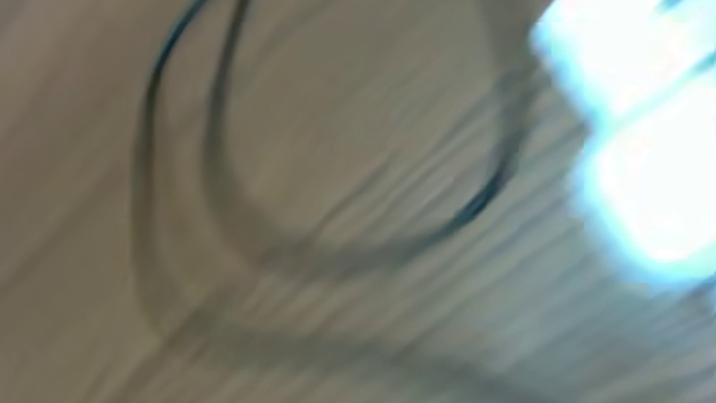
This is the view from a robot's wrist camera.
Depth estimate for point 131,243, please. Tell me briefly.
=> Close to 0.360 m.
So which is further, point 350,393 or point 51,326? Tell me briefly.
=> Probably point 51,326.
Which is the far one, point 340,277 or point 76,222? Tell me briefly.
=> I'd go with point 76,222.
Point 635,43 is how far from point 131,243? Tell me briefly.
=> Somewhere around 0.268 m.
